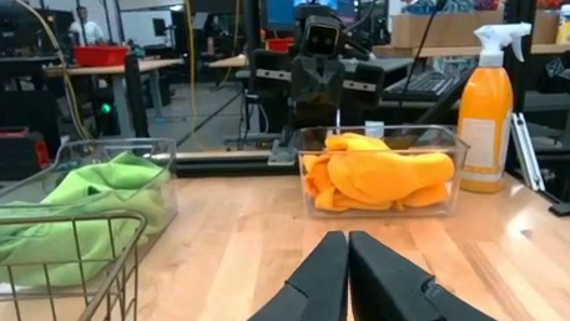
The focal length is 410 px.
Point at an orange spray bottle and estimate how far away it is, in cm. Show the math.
Pixel: (487, 100)
Opposite edges: (473, 191), (502, 25)
Apparent span = √((502 − 473)² + (191 − 25)²) = 169 px
Physical span ≈ 25.8 cm
Distance from the camera = focal length × physical span ÷ apparent span = 410 × 25.8 ÷ 169 = 62.6 cm
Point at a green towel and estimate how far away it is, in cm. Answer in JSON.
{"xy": [104, 194], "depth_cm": 48.6}
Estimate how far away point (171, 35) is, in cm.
552.1
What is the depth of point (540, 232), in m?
0.525
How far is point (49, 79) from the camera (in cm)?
421.9
